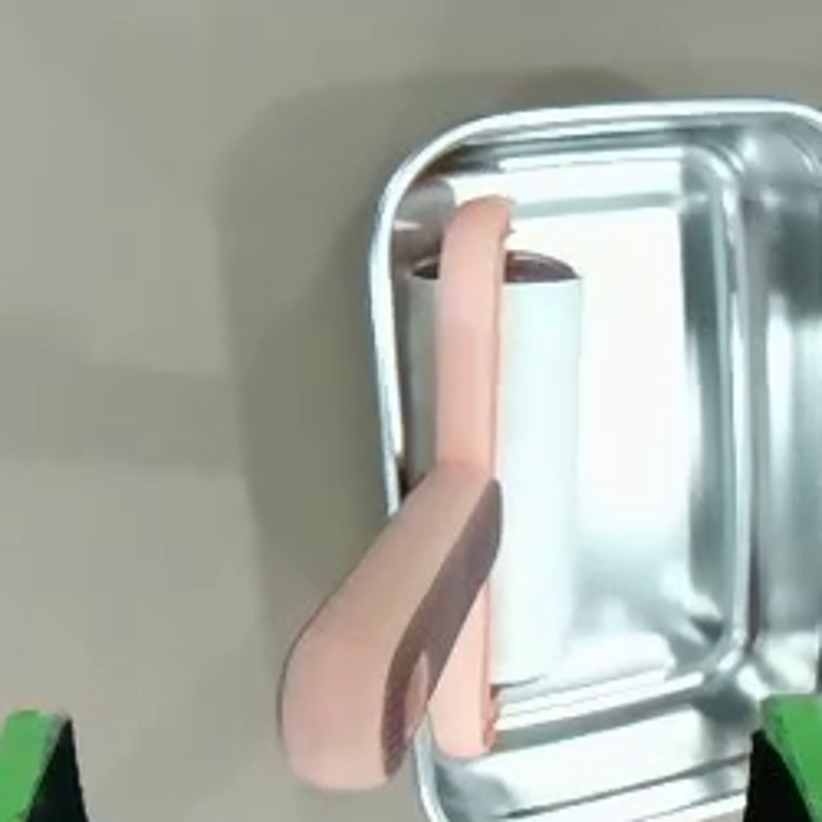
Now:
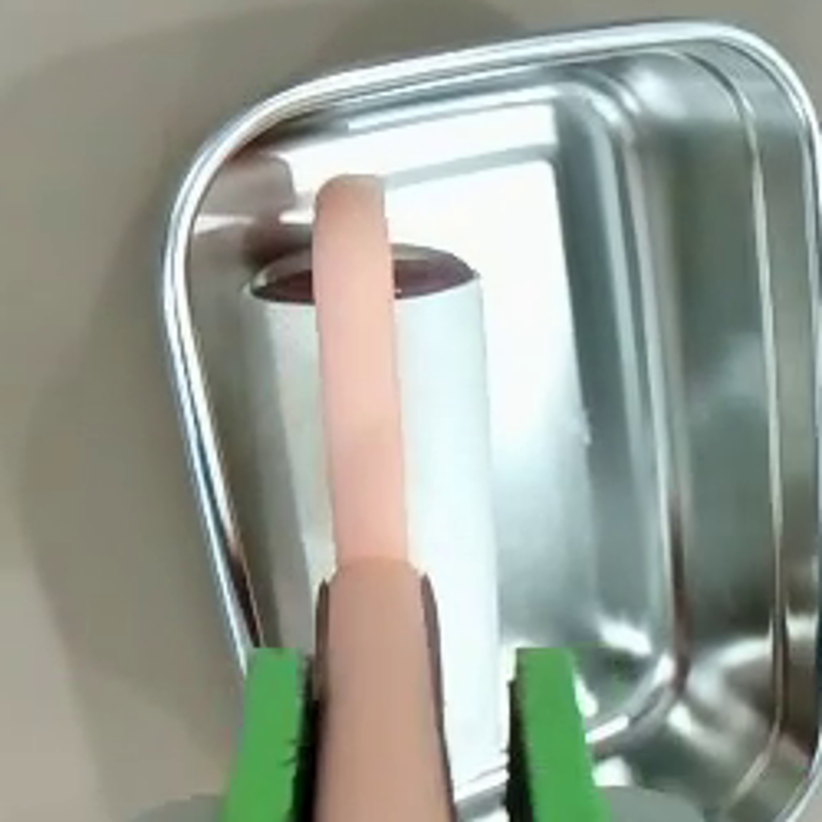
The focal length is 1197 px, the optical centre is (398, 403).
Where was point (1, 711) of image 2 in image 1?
[200, 584]
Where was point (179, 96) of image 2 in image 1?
[394, 130]
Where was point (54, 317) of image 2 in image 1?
[284, 282]
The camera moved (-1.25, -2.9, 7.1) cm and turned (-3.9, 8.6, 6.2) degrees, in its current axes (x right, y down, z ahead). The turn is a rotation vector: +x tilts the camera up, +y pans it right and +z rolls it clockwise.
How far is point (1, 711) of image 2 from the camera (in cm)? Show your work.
In image 1: (200, 584)
Lens distortion: too large to triangulate
Depth by eye ≈ 23.3 cm
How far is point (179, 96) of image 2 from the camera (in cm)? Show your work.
In image 1: (394, 130)
Lens distortion: too large to triangulate
Depth by eye ≈ 21.9 cm
